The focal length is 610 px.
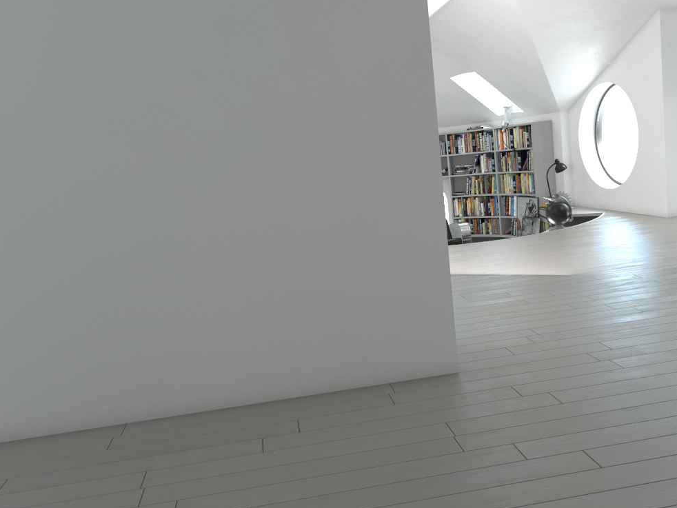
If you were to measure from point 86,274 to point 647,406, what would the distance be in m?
2.52

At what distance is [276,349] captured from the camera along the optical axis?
3010 millimetres

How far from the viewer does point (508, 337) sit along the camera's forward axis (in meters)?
3.62

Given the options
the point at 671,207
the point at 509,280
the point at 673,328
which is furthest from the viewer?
the point at 671,207

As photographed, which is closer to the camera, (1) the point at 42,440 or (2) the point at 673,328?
(1) the point at 42,440

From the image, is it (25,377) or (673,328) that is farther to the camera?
(673,328)

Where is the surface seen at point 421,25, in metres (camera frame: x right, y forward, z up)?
(0.40, 2.87, 1.09)

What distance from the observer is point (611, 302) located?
409cm

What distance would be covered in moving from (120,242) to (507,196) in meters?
8.67

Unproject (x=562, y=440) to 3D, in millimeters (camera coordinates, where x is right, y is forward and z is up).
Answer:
(854, 2351, -711)

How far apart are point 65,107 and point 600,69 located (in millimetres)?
7534

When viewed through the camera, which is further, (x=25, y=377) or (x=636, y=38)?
(x=636, y=38)

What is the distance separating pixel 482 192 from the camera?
10912mm

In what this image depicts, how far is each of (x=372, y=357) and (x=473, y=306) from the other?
4.98ft

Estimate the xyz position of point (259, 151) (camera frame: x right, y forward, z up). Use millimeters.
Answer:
(-372, 2862, 480)

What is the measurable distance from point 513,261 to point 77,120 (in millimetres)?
4201

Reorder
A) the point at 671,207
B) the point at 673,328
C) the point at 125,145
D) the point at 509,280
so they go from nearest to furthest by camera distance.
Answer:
the point at 125,145 < the point at 673,328 < the point at 509,280 < the point at 671,207

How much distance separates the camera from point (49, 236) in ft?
9.17

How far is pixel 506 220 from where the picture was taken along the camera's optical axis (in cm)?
1080

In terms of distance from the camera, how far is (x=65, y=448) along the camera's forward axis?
2.76 meters

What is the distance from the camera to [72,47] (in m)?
2.69

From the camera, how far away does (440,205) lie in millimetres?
3012

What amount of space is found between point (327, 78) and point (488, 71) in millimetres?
6959
